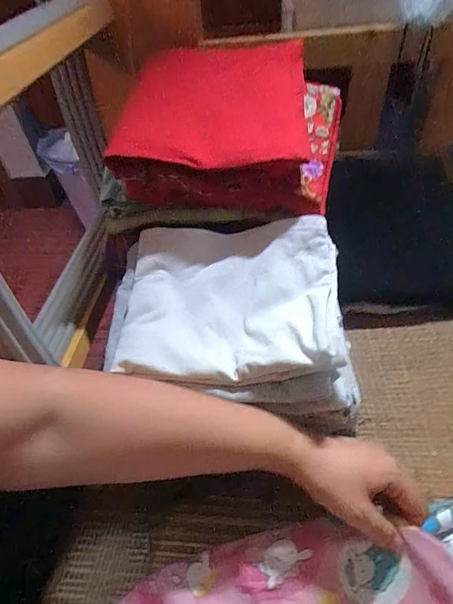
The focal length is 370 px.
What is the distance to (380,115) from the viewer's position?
0.62 meters

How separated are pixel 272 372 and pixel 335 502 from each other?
0.11 metres

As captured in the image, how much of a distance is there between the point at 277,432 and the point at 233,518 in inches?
4.97

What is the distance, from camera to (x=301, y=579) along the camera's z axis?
0.31 metres

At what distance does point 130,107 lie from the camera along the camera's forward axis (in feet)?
1.86

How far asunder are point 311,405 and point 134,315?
7.59 inches

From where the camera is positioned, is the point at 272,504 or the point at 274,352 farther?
the point at 272,504

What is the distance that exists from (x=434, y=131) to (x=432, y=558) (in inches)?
24.66

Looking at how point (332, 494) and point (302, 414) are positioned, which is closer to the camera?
point (332, 494)

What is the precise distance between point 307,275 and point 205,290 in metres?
0.11

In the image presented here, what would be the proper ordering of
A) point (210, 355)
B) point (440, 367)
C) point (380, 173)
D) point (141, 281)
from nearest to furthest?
point (210, 355) < point (141, 281) < point (440, 367) < point (380, 173)

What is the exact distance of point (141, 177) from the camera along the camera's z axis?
1.354 ft

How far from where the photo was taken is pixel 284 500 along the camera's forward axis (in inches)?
14.79

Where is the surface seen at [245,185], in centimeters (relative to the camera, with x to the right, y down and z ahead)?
(2.0, -12.7, 40.3)

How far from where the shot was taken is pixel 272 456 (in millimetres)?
302

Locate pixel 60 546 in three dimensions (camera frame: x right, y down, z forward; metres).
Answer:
(-0.151, 0.222, 0.337)

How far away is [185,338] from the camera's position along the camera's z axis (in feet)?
1.18

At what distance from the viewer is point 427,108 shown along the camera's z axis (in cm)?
60.3

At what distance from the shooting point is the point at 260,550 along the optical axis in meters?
0.32

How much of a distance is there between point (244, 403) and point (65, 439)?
0.15 m

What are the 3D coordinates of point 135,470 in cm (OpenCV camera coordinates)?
(-7.3, 13.5, 29.6)

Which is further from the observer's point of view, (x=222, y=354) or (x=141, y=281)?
(x=141, y=281)

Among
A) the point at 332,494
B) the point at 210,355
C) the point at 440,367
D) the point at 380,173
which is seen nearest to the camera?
the point at 332,494
